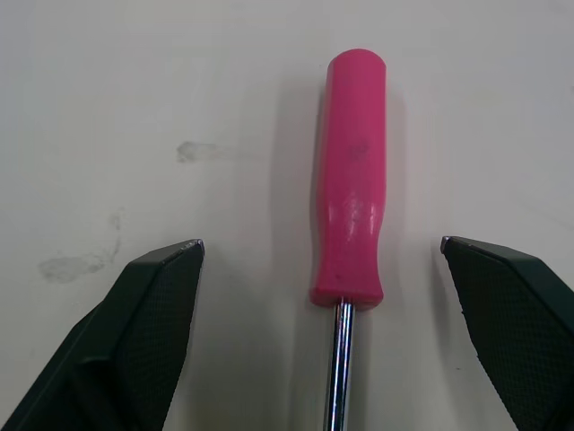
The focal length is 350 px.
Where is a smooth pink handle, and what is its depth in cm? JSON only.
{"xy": [352, 186], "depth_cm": 10.4}
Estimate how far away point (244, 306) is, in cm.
10.8
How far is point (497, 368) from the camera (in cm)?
7.6
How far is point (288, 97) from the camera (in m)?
0.144
